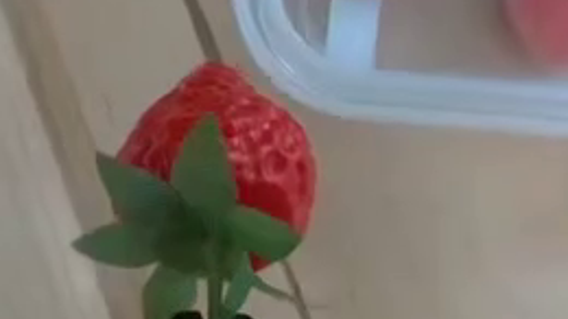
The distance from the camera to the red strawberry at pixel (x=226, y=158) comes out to 11.4 centimetres.
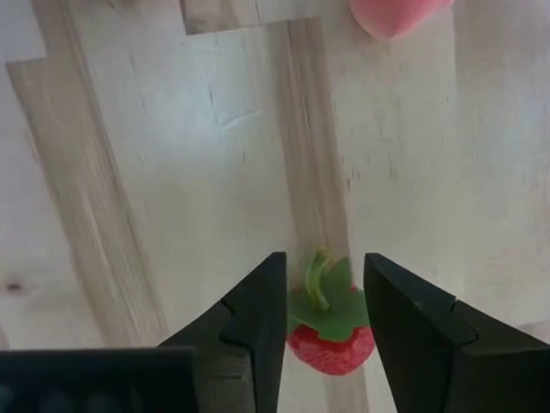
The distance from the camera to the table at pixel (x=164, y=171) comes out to 13.0 centimetres.
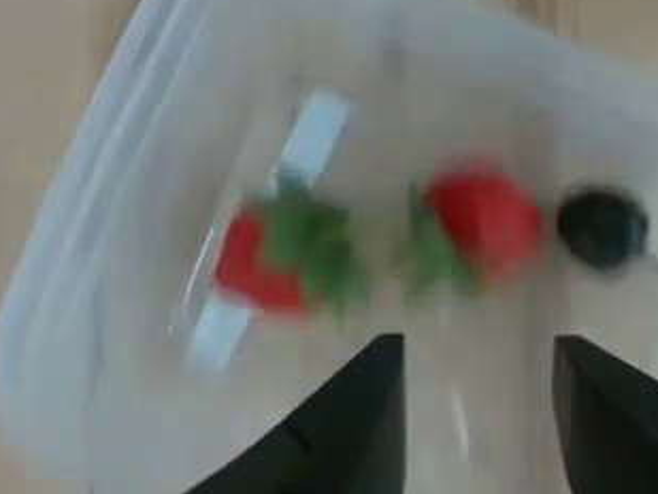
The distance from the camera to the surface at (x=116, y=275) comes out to 19.9 centimetres.
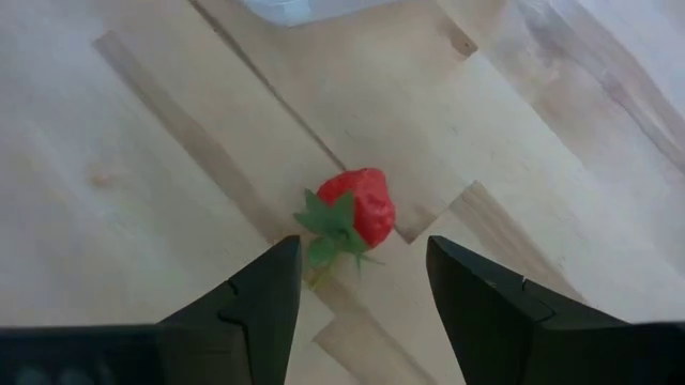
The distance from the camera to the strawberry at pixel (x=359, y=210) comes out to 12.4 centimetres.
